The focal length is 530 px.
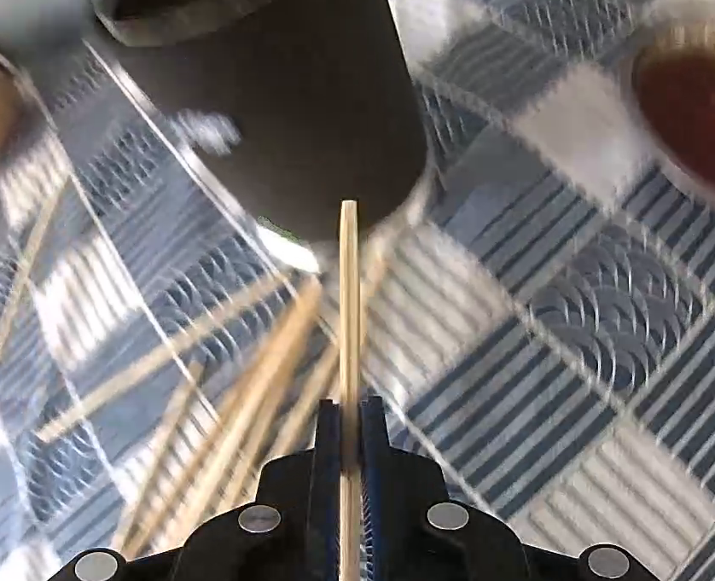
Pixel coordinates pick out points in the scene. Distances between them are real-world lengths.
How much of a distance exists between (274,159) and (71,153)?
279mm

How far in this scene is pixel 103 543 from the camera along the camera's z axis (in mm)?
248

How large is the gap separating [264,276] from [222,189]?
0.237 feet

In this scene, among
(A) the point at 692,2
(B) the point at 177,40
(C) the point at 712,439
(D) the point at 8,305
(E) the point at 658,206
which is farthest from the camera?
(D) the point at 8,305

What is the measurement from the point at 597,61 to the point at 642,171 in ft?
0.279

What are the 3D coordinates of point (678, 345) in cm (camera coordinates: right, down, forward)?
(15.1, 2.6, 21.3)

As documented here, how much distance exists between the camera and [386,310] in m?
0.259

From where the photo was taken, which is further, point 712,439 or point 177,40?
point 712,439

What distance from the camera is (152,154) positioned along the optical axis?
0.346 metres

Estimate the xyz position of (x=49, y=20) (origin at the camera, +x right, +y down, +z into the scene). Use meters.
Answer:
(-0.309, -0.273, 0.411)

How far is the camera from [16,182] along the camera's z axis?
0.389 m

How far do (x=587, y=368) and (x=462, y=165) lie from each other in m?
0.127

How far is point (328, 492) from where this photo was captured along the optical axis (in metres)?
0.084

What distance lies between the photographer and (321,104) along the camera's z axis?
17.9cm

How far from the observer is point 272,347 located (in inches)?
10.43

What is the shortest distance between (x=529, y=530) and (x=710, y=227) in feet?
0.577

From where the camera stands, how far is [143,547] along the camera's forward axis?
0.793 ft

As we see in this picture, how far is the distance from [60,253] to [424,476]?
0.340m

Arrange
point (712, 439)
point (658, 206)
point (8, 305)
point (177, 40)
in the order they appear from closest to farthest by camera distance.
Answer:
point (177, 40) < point (712, 439) < point (658, 206) < point (8, 305)

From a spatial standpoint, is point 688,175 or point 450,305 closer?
point 688,175

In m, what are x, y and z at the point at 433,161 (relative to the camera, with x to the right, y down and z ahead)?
(0.042, -0.071, 0.283)

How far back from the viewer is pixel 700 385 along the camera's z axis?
0.203 metres

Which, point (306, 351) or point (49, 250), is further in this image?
point (49, 250)
